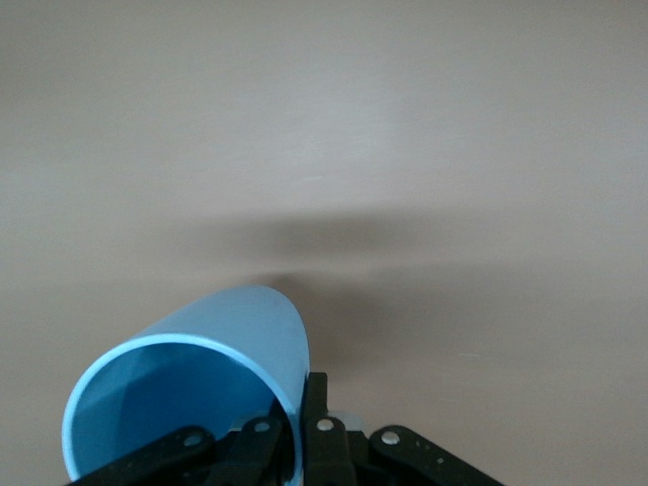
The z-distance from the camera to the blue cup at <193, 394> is 20 cm.
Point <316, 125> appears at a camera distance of 28 cm.
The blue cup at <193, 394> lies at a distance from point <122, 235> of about 16 cm.
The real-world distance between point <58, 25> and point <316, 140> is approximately 19 cm.
